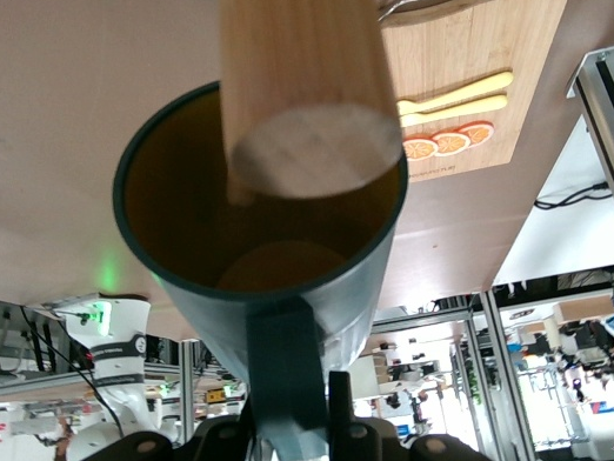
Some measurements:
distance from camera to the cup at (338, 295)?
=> approx. 11 centimetres
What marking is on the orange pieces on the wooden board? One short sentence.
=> They're marked with segments like citrus slices.
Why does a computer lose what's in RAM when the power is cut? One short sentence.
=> RAM is volatile, so it needs constant power to keep its data.
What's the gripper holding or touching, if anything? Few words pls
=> a mug, by its handle
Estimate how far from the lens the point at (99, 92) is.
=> approx. 47 centimetres
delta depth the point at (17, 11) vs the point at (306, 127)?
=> approx. 32 centimetres
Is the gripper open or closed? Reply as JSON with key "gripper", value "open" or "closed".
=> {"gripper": "closed"}
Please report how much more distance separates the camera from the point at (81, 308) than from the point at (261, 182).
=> approx. 103 centimetres
